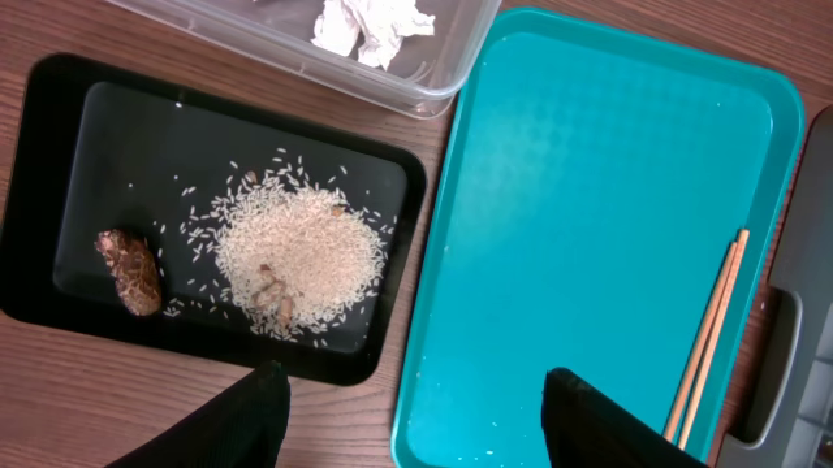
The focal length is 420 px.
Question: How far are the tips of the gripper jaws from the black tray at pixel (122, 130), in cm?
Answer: 33.0

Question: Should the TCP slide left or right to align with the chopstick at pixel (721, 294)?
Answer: right

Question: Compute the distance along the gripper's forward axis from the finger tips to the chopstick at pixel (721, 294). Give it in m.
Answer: 0.259

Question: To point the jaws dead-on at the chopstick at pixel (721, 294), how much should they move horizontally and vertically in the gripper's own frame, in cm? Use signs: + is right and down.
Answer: 28.5, 15.1

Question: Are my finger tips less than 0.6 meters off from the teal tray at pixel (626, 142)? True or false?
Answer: True

